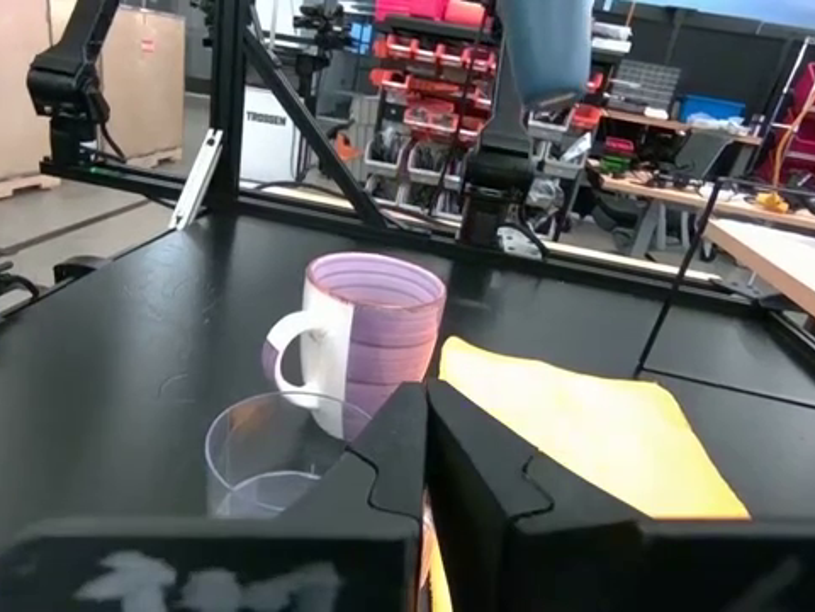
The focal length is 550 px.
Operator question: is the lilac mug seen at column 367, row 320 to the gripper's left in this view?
yep
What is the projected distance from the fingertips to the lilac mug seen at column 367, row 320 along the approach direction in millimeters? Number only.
185
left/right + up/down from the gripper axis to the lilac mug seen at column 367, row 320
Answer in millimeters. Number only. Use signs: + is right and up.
-11, -56
